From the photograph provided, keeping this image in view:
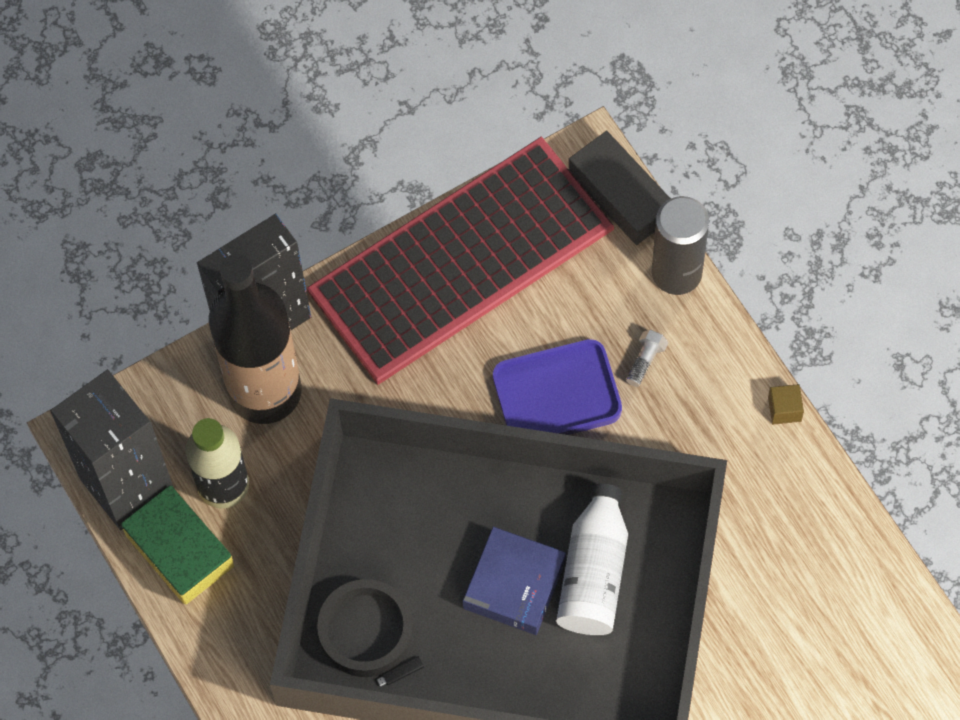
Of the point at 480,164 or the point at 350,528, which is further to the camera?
the point at 480,164

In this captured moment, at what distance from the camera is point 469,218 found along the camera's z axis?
297.0cm

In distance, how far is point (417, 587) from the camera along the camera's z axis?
283.0 centimetres

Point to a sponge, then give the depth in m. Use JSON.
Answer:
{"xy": [177, 544], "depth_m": 2.817}

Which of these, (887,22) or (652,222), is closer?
(652,222)

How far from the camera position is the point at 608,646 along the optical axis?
9.194 ft

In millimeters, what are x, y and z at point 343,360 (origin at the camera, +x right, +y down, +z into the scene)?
(-141, 1, 2929)

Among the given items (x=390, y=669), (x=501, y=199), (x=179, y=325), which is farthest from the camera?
(x=179, y=325)

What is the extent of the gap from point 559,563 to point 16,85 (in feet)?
5.030

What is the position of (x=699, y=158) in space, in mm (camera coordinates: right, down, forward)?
(306, -281, 3951)

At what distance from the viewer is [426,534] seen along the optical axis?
2.851m

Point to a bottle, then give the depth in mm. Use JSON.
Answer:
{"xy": [254, 345], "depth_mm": 2725}

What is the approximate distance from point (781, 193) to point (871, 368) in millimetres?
285

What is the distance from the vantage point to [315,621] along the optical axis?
2818 mm

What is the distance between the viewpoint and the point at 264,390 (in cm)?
282.1

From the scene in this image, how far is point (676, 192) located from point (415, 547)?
121.2 centimetres

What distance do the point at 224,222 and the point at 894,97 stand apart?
3.129ft

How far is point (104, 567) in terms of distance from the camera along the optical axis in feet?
12.261

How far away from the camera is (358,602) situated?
2.825m
